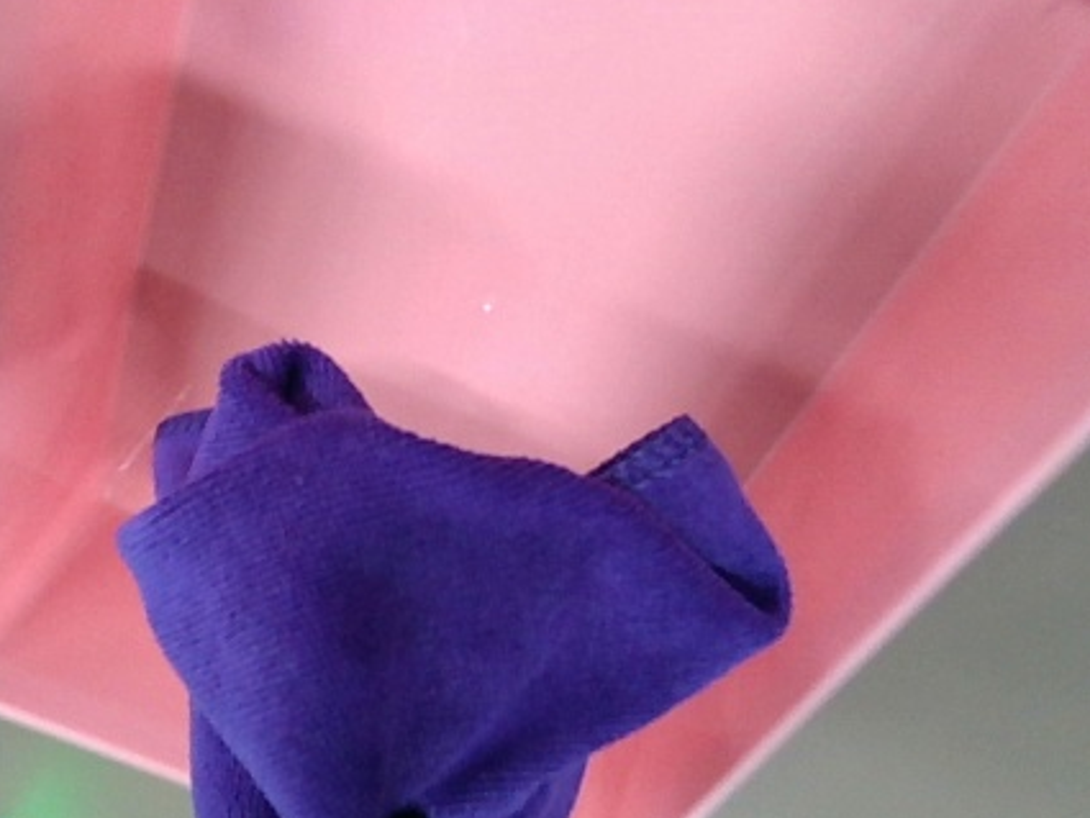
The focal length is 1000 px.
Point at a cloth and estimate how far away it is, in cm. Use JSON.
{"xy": [401, 619], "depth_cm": 13.7}
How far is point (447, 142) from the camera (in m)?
0.28
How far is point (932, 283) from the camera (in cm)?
27.3
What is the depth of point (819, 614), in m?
0.26
